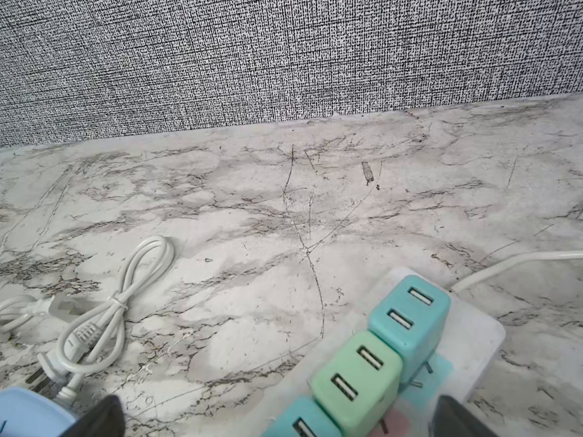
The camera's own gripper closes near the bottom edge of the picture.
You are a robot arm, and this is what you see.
[request] How much approach distance remains between the fingertips and the long white power strip at 477,336 in inches? Digits only.
[reply] 3.4
